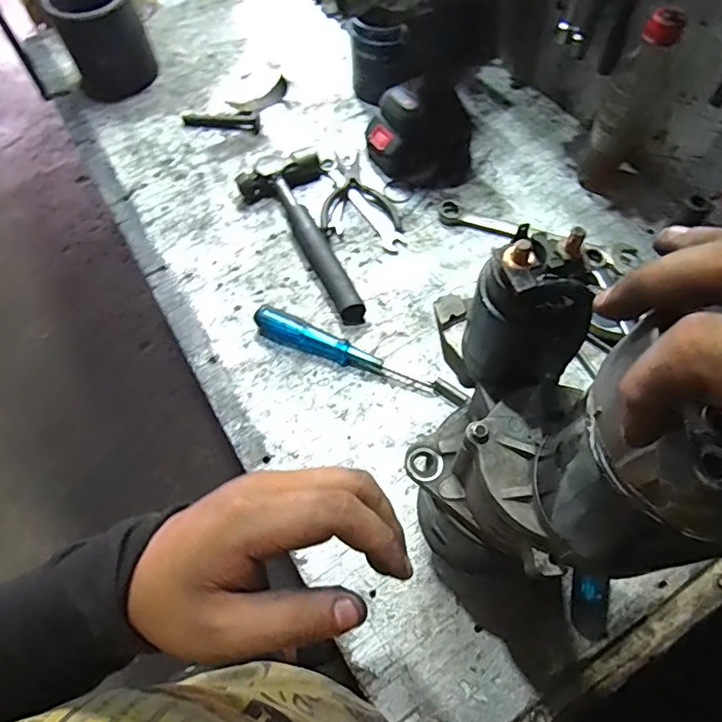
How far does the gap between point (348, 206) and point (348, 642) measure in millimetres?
467

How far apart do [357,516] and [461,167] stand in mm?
574

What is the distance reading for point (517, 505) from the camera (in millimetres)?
274

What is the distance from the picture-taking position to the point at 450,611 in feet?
1.431

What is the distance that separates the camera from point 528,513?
0.889 ft

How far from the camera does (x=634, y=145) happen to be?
620mm

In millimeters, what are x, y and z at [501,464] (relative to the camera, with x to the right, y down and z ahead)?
(76, 56, 285)

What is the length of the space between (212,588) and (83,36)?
78.4 cm

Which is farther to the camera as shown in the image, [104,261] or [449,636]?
[104,261]

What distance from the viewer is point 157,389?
1608 mm

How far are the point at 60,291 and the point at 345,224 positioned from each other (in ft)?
4.361

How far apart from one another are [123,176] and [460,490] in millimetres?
602

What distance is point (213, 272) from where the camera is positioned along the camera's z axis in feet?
1.992

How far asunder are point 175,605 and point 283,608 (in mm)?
42

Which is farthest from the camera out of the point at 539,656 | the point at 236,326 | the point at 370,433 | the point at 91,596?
the point at 236,326

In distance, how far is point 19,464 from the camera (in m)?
1.544

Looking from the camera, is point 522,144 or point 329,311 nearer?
point 329,311

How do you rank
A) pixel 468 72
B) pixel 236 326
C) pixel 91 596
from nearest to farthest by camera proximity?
pixel 91 596
pixel 236 326
pixel 468 72

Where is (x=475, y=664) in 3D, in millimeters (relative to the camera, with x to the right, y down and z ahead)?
(91, 240, 418)

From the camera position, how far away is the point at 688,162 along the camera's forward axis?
587mm

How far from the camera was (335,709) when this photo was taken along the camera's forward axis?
1.147 ft

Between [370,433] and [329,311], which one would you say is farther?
[329,311]

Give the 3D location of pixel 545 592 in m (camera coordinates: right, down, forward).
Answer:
(0.151, 0.190, 0.432)
